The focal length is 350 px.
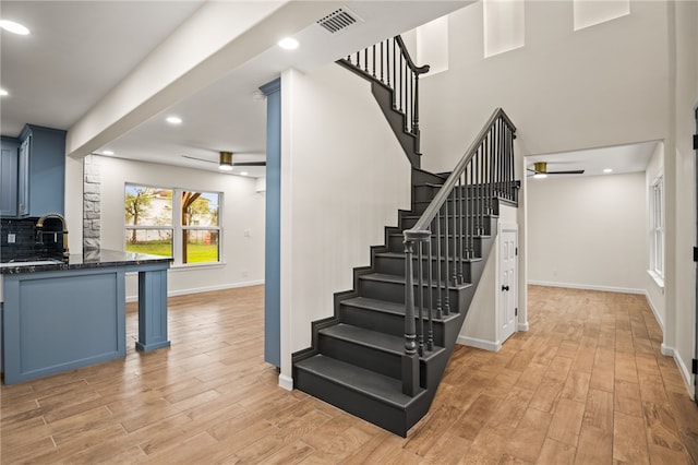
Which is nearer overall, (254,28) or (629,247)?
(254,28)

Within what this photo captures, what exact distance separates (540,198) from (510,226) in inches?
188

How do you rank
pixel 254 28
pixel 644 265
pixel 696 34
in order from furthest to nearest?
pixel 644 265 > pixel 696 34 > pixel 254 28

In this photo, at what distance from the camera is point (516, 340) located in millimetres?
4070

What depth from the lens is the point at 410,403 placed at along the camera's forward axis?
2141 mm

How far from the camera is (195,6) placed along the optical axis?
225 cm

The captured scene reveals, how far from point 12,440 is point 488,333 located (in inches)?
153

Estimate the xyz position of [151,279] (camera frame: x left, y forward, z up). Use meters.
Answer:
(2.11, 3.68, -0.51)

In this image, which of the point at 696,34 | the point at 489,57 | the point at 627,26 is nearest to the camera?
the point at 696,34

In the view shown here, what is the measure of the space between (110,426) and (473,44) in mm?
5794

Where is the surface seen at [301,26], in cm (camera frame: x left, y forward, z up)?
(26, 191, 114)

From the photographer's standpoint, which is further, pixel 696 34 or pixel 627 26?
pixel 627 26

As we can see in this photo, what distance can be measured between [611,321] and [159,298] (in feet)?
19.4

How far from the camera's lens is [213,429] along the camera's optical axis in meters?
2.19

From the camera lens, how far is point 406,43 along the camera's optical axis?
549cm

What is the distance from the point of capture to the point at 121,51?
2.77 meters

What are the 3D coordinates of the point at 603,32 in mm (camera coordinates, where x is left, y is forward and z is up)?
(-2959, 4012, 2325)

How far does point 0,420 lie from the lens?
2.28m

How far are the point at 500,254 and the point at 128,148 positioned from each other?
17.9 ft

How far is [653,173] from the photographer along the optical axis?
17.6 ft

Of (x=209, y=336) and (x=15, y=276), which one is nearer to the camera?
(x=15, y=276)

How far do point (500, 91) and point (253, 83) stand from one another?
134 inches

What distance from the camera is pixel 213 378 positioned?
9.67ft
